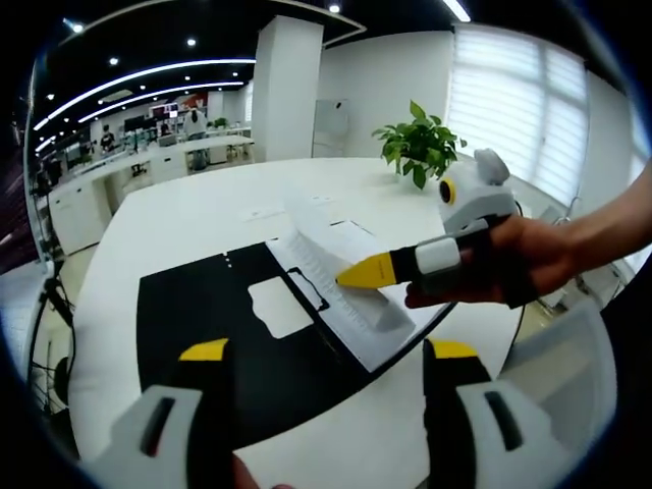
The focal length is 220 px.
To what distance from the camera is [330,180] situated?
2.710ft

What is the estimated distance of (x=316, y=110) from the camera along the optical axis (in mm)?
3254

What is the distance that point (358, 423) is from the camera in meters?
0.162

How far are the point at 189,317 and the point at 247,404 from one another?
152mm

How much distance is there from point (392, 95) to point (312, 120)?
1.216 meters

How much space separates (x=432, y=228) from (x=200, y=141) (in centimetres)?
302.5

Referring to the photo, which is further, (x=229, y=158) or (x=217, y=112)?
(x=217, y=112)

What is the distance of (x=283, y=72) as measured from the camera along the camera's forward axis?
2060 mm

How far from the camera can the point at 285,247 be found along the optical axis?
40.0 centimetres

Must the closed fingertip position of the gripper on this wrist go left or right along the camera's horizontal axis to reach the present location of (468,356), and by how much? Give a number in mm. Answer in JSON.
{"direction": "right", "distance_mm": 61}

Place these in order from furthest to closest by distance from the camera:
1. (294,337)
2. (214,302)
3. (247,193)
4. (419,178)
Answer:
1. (419,178)
2. (247,193)
3. (214,302)
4. (294,337)

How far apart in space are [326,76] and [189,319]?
13.499ft

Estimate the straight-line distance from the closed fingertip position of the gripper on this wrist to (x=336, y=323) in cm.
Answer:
15.7

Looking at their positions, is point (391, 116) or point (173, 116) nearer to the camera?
point (391, 116)

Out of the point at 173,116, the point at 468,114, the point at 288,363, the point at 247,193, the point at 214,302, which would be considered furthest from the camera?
the point at 173,116

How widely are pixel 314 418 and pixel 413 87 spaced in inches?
119.97

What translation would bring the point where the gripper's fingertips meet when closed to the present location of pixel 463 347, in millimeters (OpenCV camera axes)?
(63, -7, -33)

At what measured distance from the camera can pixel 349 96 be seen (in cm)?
279.4

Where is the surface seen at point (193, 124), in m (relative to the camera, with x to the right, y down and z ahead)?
(-2.689, -2.378, 3.158)

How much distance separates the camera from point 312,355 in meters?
0.231

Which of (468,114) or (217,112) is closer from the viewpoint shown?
(468,114)

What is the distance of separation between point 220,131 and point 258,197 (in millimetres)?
4649

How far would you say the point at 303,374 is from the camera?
0.208 meters

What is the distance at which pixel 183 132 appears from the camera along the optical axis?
3202mm

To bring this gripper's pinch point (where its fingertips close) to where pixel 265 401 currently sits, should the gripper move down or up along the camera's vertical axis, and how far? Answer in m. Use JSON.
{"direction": "down", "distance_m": 0.106}

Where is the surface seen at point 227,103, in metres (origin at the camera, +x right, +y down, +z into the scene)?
(-3.549, -4.975, 5.776)

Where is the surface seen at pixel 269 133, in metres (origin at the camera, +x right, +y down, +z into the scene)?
(-0.771, -1.447, 2.483)
